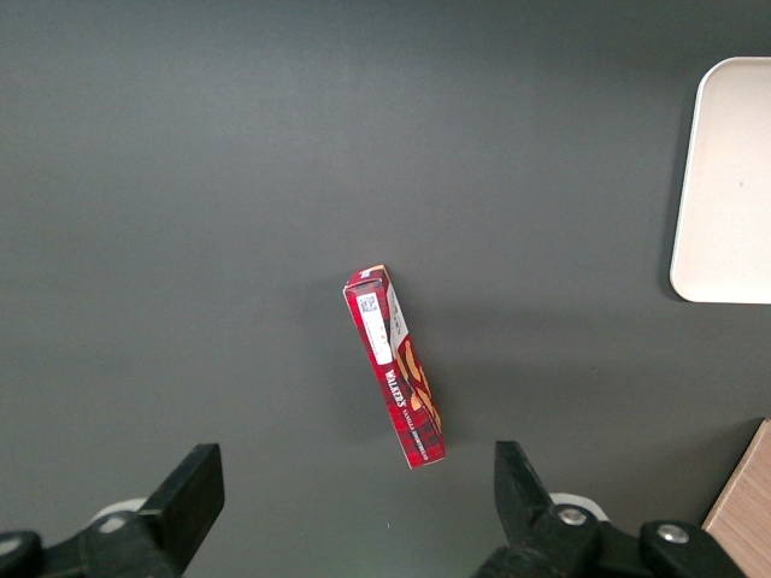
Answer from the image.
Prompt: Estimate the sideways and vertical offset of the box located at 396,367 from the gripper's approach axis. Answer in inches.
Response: 0.9 inches right, 2.9 inches down

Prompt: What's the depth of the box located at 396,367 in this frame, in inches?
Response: approximately 19.0 inches

